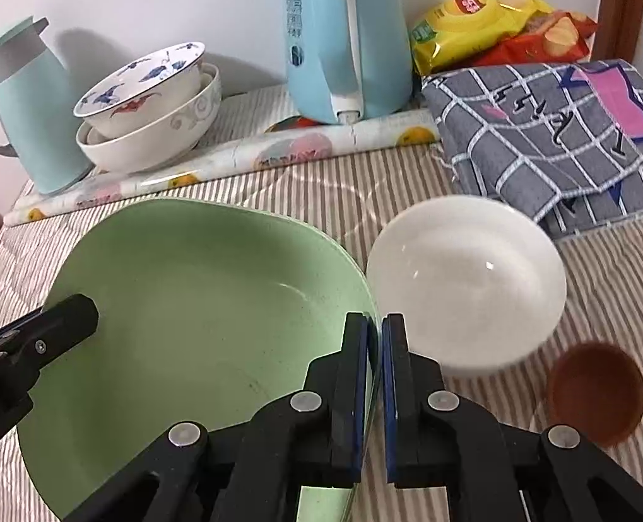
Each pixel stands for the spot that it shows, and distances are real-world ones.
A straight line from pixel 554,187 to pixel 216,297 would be 232 millimeters long.
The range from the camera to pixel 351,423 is 76 millimeters.
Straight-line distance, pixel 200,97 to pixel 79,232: 214 millimeters.
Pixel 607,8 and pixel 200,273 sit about 649 millimeters from each other.
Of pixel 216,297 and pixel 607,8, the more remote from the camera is pixel 607,8.
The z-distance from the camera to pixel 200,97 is 370 millimeters.
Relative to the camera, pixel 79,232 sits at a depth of 399 millimeters.
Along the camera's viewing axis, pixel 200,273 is 164 millimeters out.
